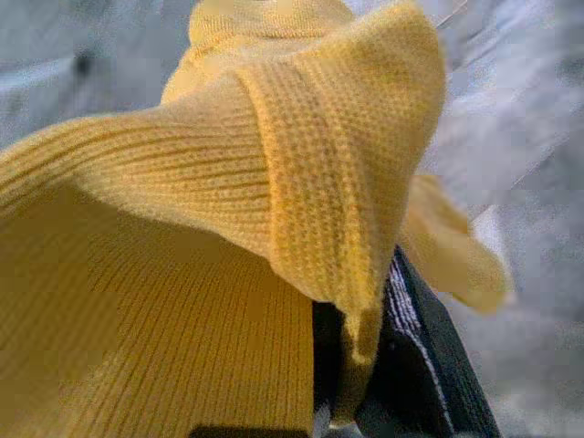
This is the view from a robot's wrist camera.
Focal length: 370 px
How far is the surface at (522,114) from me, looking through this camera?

70.8 cm

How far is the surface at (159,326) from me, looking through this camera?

6.3 cm

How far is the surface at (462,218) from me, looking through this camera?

15.3 cm

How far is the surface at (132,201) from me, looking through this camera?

5.8 cm

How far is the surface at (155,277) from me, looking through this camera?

6.6 cm

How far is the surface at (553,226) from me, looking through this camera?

67.3 cm

